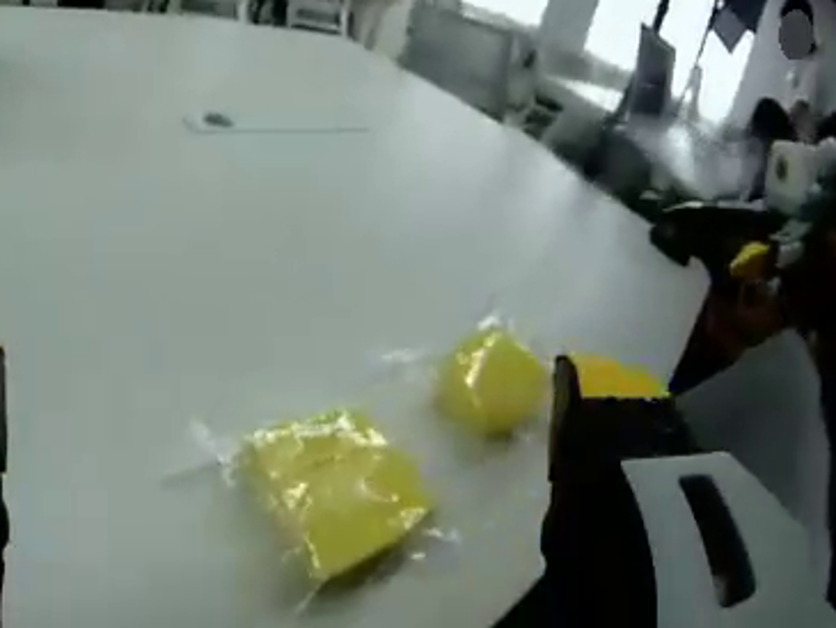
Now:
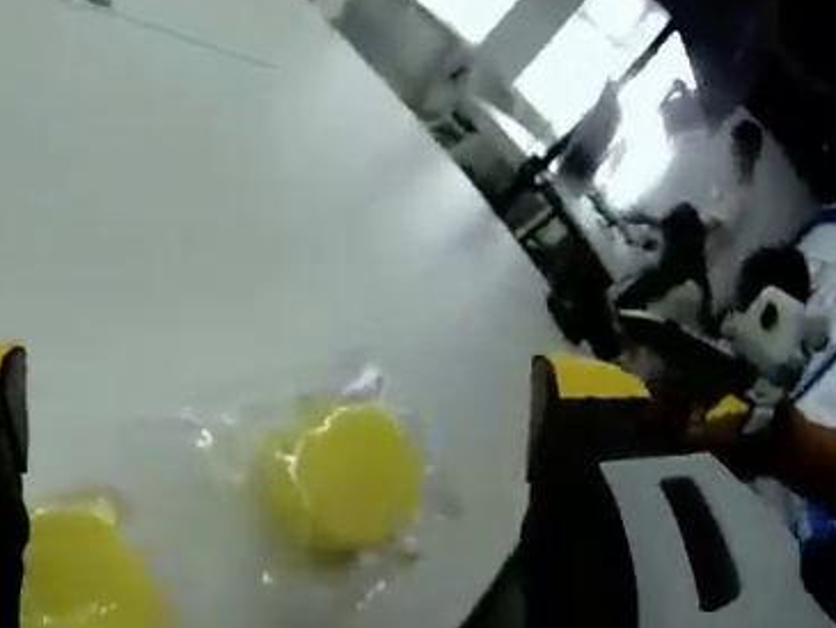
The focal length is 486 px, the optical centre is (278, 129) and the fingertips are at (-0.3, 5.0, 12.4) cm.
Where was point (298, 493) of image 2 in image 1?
[470, 399]
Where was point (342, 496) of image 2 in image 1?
[496, 388]
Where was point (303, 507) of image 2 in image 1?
[475, 407]
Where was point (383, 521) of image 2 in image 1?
[526, 406]
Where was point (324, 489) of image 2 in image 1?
[486, 392]
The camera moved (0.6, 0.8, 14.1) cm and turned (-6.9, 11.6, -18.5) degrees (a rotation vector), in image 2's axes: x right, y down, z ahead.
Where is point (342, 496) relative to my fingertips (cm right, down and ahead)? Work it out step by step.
Same point in image 1: (496, 388)
Lens distortion: significant, but it mostly cancels in the depth
Corrected for the turn = (496, 388) rotated by (6.9, -11.6, 18.5) degrees = (306, 342)
Parallax in y = 342 - 496 = -154 px
Pixels from centre = 342 - 129 = 213 px
Depth = (focal length × move down - pixels from centre × move ahead) / parallax = (486 × 0.8 - 213 × 14.1) / (-154) = (388.8 - 3003.3) / (-154) = -2614.5 / (-154) = 17.0 cm
Right of the camera ≈ 2.8 cm
Down from the camera ≈ 16.3 cm
Offset = (right, down, depth) - fingertips = (2.8, 16.3, 17.0) - (-0.3, 5.0, 12.4) = (3.1, 11.3, 4.6) cm
Would closing now pinch that exact spot? no
